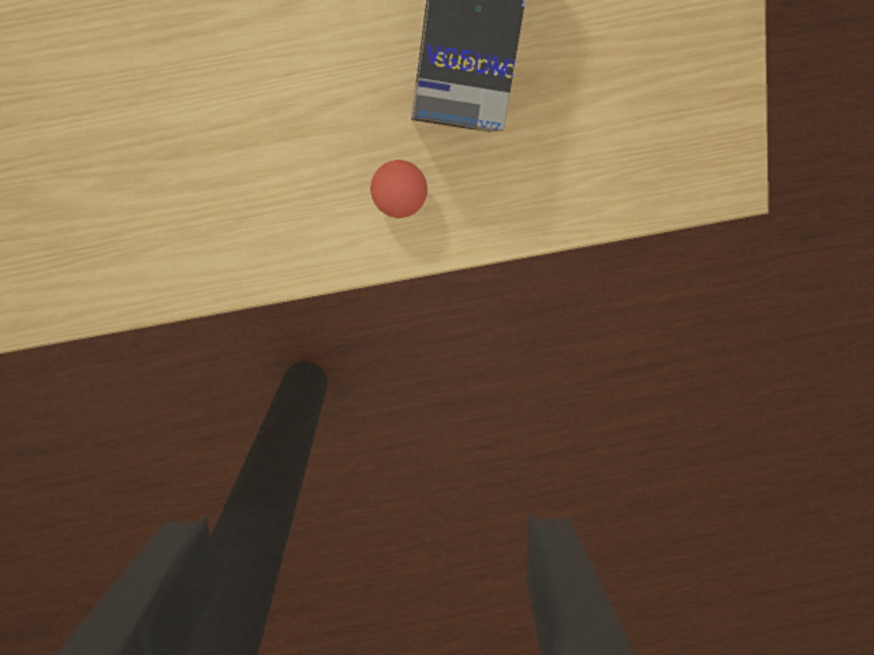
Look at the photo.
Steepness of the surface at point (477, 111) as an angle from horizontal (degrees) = 0
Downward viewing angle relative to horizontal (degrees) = 73
